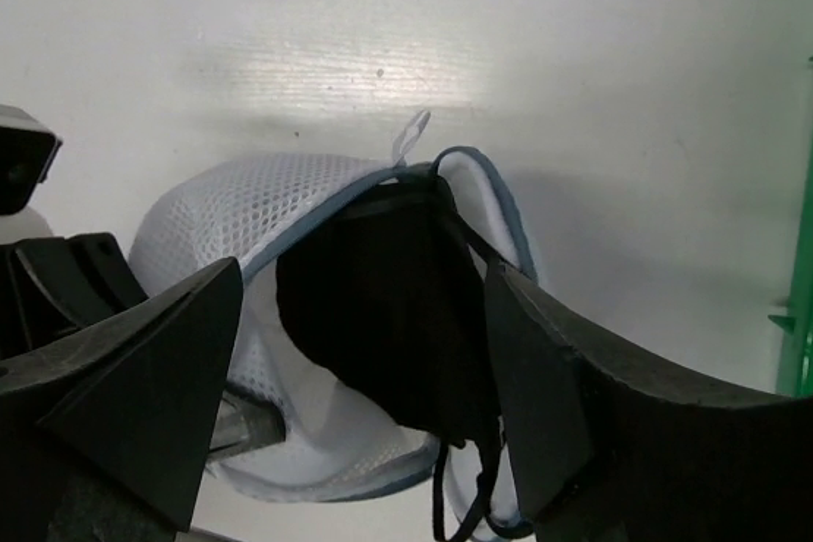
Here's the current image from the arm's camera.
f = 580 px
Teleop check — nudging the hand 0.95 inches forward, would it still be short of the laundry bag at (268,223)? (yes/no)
yes
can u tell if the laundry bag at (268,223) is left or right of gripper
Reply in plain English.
Left, no doubt.
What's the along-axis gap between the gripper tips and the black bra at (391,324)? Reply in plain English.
Looks like 1.1 inches.
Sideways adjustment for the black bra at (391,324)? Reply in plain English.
About 0.4 inches to the right, I think.
